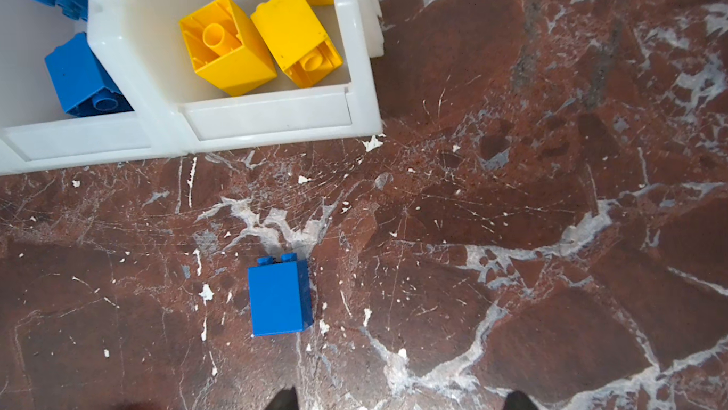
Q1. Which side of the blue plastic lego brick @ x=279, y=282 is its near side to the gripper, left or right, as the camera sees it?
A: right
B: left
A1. A

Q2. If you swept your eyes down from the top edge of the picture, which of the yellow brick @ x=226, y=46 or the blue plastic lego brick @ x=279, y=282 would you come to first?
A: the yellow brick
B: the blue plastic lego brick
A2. A

